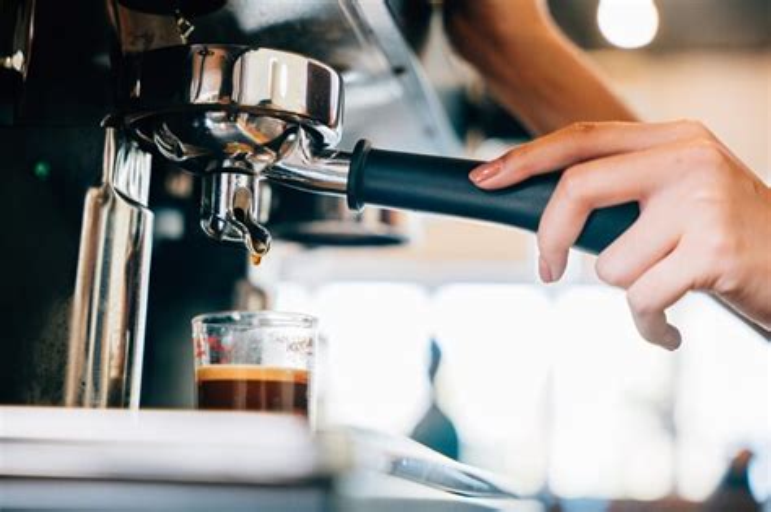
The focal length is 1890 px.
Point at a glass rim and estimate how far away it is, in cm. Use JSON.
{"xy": [254, 319], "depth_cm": 80.6}
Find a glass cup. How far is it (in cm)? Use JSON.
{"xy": [254, 361], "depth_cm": 79.6}
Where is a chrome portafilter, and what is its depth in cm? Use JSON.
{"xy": [300, 143], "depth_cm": 80.4}
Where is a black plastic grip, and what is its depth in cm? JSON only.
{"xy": [462, 195], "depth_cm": 79.7}
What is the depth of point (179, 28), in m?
0.835
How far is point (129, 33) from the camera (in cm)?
82.3
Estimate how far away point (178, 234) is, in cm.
107.2
